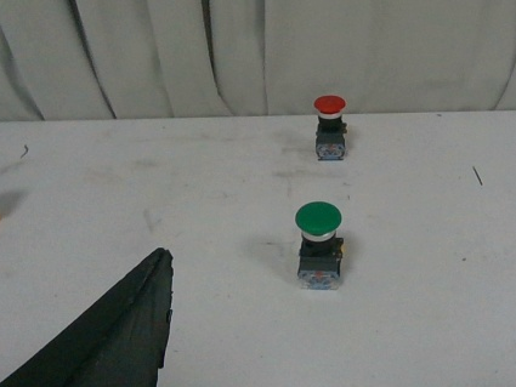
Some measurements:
Operator: If we only count the gripper's forward direction, how far is the green-capped button seen at (319, 261) from the fingertips?
(A) 129 millimetres
(B) 397 millimetres
(C) 226 millimetres
Robot: (C) 226 millimetres
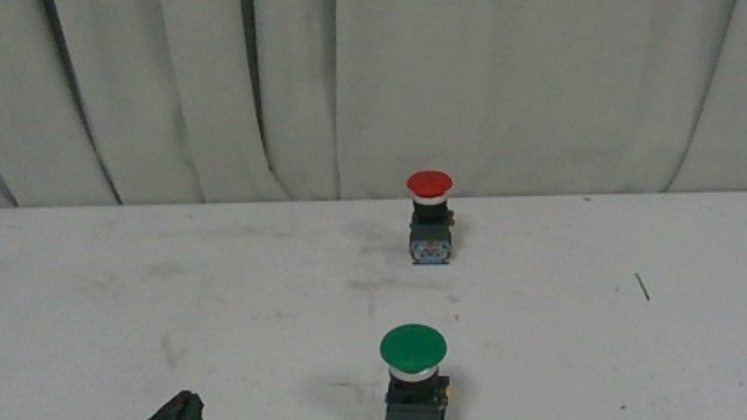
Operator: If we only count the gripper's forward direction, how far is the green button seen at (417, 385) from the fingertips?
(A) 229 millimetres
(B) 134 millimetres
Robot: (A) 229 millimetres
